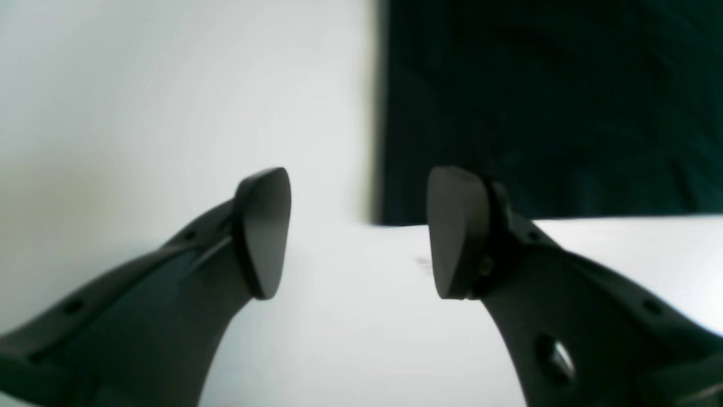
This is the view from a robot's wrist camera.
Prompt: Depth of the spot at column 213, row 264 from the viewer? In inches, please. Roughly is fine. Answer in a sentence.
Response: The camera sees the spot at column 213, row 264 at a depth of 3in.

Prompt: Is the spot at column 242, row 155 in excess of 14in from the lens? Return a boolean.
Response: False

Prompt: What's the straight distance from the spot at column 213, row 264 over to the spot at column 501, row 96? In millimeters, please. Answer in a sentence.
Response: The distance from the spot at column 213, row 264 to the spot at column 501, row 96 is 212mm.

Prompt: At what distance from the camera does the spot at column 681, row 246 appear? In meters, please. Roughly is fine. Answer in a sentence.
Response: The spot at column 681, row 246 appears at a camera distance of 0.20m.

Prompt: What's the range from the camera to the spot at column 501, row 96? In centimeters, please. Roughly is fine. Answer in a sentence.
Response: The spot at column 501, row 96 lies at roughly 21cm from the camera.

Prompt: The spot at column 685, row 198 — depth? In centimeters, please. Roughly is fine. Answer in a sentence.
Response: In this image, the depth of the spot at column 685, row 198 is roughly 21cm.

